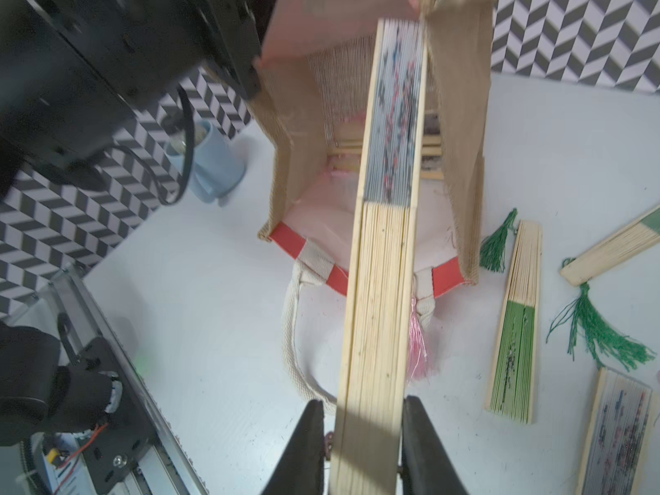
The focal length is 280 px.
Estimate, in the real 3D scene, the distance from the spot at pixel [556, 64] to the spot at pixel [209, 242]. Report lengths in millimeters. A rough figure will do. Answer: Approximately 609 millimetres.
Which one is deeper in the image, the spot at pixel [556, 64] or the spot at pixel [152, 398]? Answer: The spot at pixel [556, 64].
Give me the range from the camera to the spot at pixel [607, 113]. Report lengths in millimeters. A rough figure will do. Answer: Approximately 403 millimetres.
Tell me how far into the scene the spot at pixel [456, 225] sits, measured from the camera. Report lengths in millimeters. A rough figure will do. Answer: Approximately 170 millimetres.
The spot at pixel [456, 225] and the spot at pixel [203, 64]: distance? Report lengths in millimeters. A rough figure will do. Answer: Approximately 169 millimetres.
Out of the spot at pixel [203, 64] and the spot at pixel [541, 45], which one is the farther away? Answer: The spot at pixel [541, 45].
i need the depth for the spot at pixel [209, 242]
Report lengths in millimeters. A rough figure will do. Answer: Approximately 441 millimetres.
